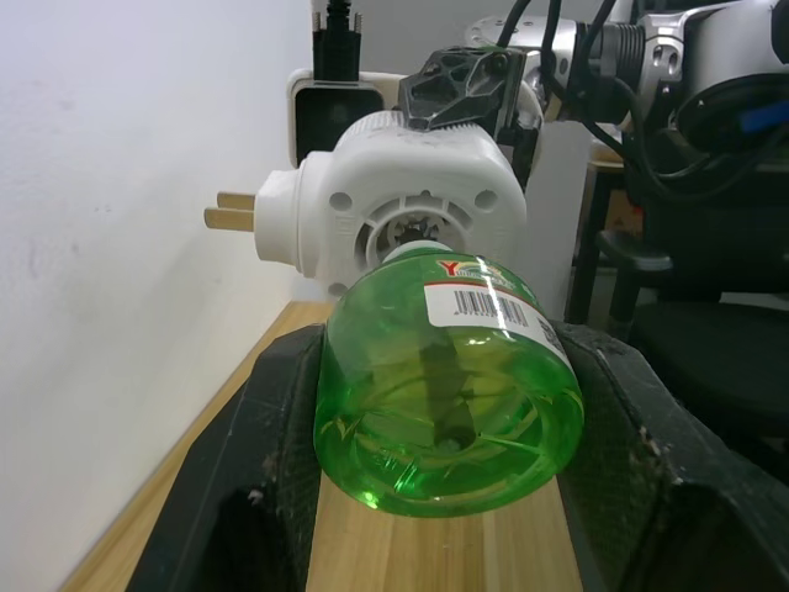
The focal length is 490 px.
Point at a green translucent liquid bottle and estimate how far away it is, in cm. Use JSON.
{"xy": [450, 412], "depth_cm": 7.5}
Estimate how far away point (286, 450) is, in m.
0.061
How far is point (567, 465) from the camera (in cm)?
8.3
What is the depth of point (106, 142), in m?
0.269
